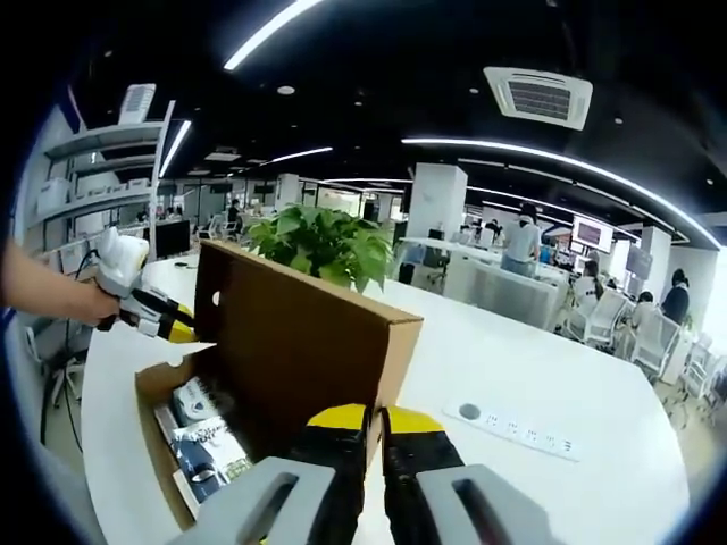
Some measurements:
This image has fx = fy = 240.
camera to the white power strip at (511, 432) distance pls
Report lengths in centimetres.
31cm
What's the camera depth reading for the spot at pixel (218, 218) in centimetres?
438cm
how far is it the spot at pixel (507, 242) to the white power strip at (511, 432)
Report lengths in centimetres.
250cm
